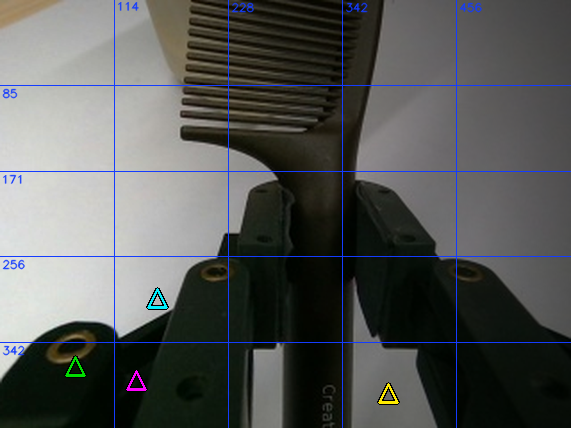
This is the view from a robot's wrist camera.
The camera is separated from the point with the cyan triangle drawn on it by 17 cm.
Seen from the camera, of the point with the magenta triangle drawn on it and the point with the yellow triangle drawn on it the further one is the point with the yellow triangle drawn on it.
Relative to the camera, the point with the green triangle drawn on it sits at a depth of 6 cm.
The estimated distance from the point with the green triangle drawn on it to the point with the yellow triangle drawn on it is 13 cm.
